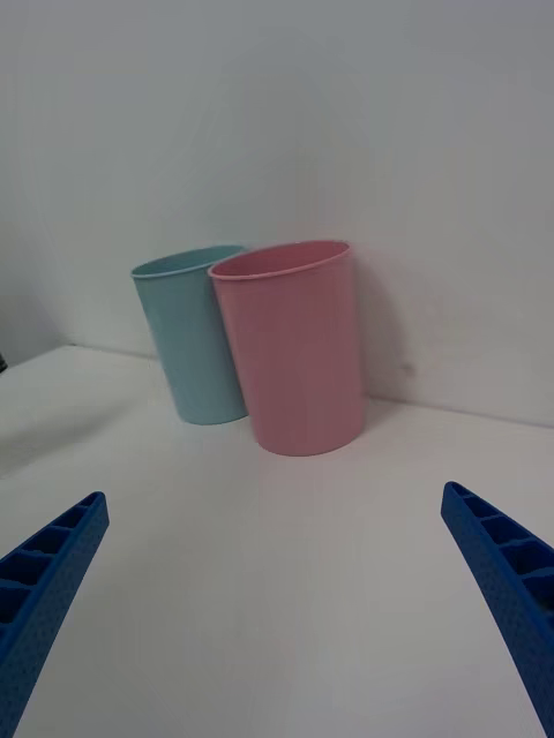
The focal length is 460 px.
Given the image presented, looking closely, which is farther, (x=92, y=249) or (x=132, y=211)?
(x=92, y=249)

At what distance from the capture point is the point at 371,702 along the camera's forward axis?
284mm

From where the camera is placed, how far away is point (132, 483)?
21.45 inches

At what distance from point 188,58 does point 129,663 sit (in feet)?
2.172

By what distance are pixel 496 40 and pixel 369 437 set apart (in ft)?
1.339

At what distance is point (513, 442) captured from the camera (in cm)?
49.0

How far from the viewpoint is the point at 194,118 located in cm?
60.7

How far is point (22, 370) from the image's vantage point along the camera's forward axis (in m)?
0.987

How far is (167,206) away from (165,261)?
10.5 cm

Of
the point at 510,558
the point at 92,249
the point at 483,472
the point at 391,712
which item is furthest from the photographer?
the point at 92,249

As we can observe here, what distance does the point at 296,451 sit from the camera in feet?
1.760

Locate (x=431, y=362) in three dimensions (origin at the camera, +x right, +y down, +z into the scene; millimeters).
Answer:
(196, -12, 560)

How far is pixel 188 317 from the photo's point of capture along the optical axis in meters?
0.566

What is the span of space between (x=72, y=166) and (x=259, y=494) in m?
0.691

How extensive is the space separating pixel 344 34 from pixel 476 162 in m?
0.187

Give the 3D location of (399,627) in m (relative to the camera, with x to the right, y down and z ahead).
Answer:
(0.092, 0.184, 0.324)

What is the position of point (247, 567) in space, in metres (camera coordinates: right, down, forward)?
(-0.022, 0.173, 0.399)

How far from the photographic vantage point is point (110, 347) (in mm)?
1003

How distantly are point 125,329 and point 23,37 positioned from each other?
515 mm

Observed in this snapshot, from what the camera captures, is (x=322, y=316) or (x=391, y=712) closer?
(x=391, y=712)

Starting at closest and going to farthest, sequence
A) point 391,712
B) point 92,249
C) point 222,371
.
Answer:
1. point 391,712
2. point 222,371
3. point 92,249

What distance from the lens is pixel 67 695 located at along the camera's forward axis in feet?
1.053

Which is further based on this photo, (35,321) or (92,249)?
(35,321)
